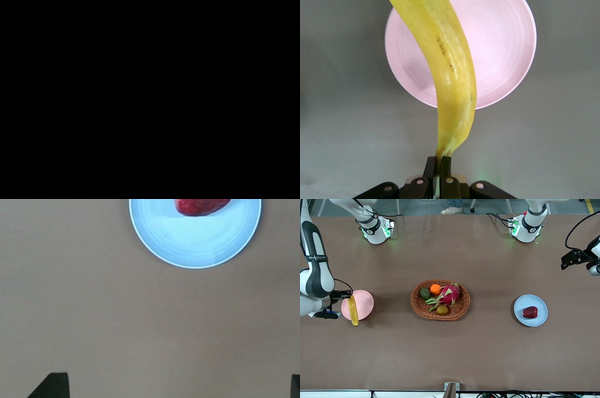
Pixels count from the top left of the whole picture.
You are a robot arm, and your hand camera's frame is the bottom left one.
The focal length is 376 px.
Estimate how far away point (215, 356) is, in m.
0.65
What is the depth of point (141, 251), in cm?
60.8
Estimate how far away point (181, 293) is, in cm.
62.2
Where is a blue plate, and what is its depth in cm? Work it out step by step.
Location: (162, 232)
Edge pixels: (129, 202), (261, 202)
Span in pixels = 261 - 129 = 132 px
True span ≈ 20.1 cm
Depth = focal length · true span / span in pixels = 376 · 20.1 / 132 = 57.3 cm
